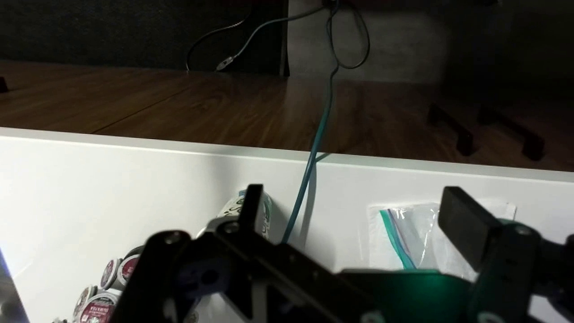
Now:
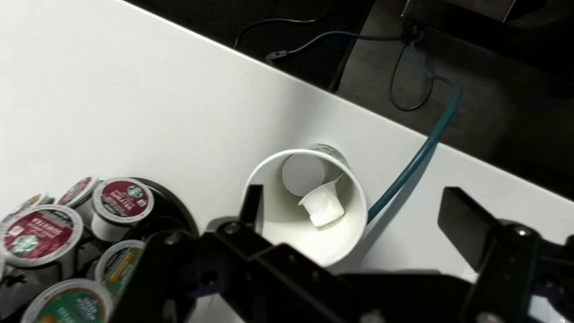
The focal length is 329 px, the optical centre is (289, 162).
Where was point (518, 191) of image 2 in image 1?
[378, 175]
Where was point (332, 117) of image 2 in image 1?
[244, 169]
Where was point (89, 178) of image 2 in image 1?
[112, 261]
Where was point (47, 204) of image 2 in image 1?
[94, 294]
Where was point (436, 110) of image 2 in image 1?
[380, 57]
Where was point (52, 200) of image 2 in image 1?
[96, 287]
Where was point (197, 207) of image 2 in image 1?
hidden
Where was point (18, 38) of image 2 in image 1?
[25, 187]
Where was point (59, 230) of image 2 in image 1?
[106, 309]
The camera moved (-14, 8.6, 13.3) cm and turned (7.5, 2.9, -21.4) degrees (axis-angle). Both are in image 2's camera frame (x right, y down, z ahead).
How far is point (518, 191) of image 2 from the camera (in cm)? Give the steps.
Match in image 1: (378, 175)
Lens distortion: small
Without the rotation = (378, 175) rotated by (-7.5, -2.9, 21.4) degrees = (343, 246)
Disparity in x = 343 - 518 = -175 px
Pixels from centre = 343 - 289 = 54 px
Depth = (focal length × move right - pixels from centre × move ahead) / disparity = (329 × (-14) - 54 × 13.3) / (-175) = (-4606 - 718.2) / (-175) = -5324.2 / (-175) = 30.4 cm
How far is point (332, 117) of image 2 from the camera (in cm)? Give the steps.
Match in image 1: (244, 169)
Lens distortion: small
Without the rotation = (244, 169) rotated by (-7.5, -2.9, 21.4) degrees = (219, 191)
Disparity in x = 219 - 332 = -113 px
Pixels from centre = 219 - 289 = -70 px
Depth = (focal length × move right - pixels from centre × move ahead) / disparity = (329 × (-14) - (-70) × 13.3) / (-113) = (-4606 - (-931)) / (-113) = -3675 / (-113) = 32.5 cm
